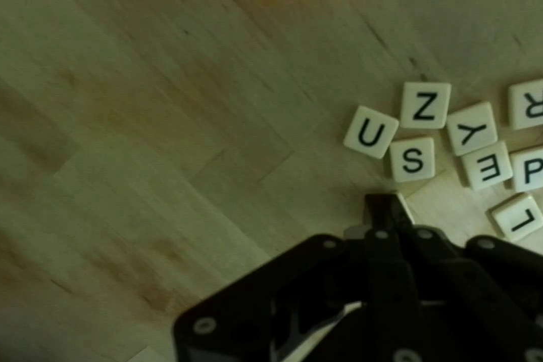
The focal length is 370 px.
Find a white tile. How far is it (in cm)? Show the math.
Position in the image: (373, 127)
Edge pixels: (350, 124), (391, 140)
Span in pixels = sqrt((391 - 350)^2 + (140 - 124)^2) = 44 px
True span ≈ 1.9 cm
Depth = focal length * true span / span in pixels = 370 * 1.9 / 44 = 16.0 cm
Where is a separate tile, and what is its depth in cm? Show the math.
Position in the image: (485, 162)
Edge pixels: (466, 174), (508, 158)
Span in pixels = sqrt((508 - 466)^2 + (174 - 158)^2) = 45 px
True span ≈ 1.9 cm
Depth = focal length * true span / span in pixels = 370 * 1.9 / 45 = 15.6 cm
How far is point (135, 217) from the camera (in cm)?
18.0
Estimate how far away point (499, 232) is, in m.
0.18
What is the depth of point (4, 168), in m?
0.17
